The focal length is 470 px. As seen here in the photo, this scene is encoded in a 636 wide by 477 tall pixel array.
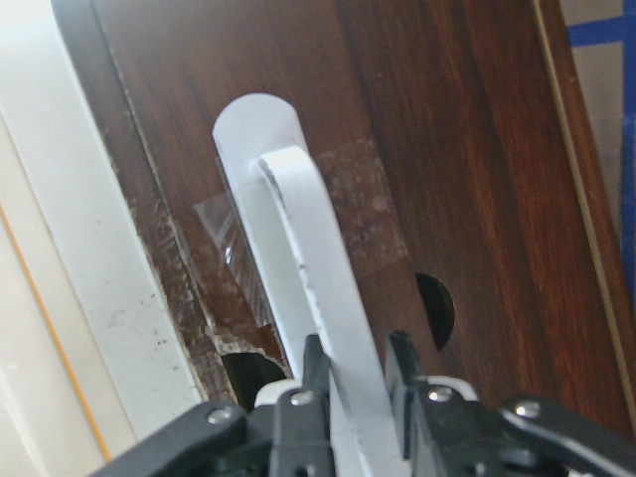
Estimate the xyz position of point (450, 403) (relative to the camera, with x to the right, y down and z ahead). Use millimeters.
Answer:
(28, 38, 105)

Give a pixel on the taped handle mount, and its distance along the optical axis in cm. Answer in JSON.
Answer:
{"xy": [247, 125], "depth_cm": 15.6}

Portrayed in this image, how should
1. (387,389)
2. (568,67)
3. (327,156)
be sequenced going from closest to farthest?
(387,389) → (327,156) → (568,67)

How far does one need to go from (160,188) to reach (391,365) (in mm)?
102

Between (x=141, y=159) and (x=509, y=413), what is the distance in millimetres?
142

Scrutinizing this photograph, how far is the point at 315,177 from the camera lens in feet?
0.44

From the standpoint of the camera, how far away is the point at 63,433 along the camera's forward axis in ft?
0.56

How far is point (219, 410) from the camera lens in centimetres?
10.3

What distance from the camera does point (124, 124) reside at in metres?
0.17

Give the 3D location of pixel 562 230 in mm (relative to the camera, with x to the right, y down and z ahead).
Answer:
(110, -3, 217)

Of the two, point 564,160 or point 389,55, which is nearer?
point 389,55

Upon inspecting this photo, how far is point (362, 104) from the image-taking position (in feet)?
0.62

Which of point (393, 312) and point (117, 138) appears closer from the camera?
point (117, 138)

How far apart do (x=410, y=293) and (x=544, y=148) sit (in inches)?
3.60

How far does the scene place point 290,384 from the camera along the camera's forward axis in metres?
0.16

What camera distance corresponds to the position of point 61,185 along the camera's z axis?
0.17 meters

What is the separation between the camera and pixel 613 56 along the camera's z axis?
0.19 m

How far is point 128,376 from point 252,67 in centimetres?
12.5
